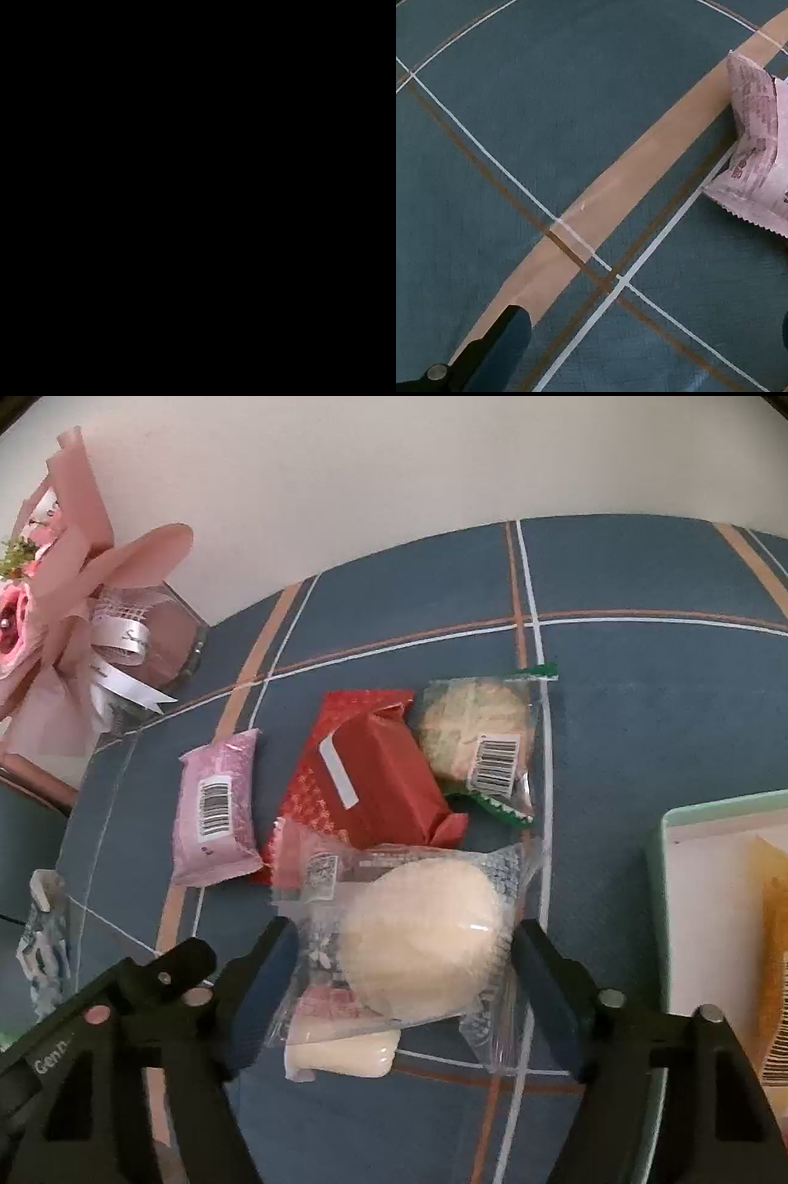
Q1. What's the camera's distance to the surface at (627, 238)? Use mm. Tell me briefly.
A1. 144 mm.

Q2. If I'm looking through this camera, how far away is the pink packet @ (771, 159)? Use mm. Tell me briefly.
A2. 113 mm.

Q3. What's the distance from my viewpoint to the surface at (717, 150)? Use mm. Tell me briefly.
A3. About 158 mm from the camera.

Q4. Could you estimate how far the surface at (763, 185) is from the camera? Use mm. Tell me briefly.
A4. 116 mm.

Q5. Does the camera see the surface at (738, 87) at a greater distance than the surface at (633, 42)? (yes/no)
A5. no

